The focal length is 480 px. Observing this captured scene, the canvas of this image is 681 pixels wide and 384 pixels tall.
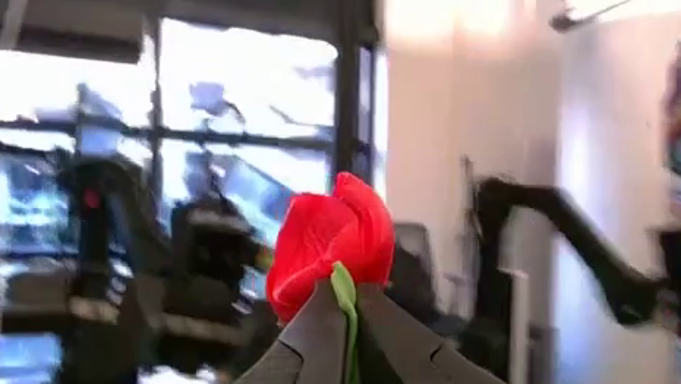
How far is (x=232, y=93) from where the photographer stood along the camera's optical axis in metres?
3.358

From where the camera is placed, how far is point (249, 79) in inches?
133.60

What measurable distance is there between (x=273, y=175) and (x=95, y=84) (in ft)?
4.375

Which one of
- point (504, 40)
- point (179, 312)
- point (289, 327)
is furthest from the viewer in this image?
point (504, 40)

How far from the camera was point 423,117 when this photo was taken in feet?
11.498

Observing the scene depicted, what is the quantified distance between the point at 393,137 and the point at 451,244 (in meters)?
0.899

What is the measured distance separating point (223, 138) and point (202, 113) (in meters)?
0.222

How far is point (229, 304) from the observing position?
0.337 meters

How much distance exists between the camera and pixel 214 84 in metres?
3.328

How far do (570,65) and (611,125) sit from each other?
1.981 feet

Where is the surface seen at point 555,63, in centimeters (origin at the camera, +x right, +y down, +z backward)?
(161.0, -95.9, -374.9)

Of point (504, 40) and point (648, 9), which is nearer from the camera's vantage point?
point (648, 9)

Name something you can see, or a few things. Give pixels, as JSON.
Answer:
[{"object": "bright red tulip", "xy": [334, 245]}]

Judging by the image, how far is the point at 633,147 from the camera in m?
3.085

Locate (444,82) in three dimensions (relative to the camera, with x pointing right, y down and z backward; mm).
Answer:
(741, -782, -3539)

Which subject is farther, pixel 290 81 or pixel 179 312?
pixel 290 81

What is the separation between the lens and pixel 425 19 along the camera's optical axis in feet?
11.505

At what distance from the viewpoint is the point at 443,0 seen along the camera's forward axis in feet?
11.619
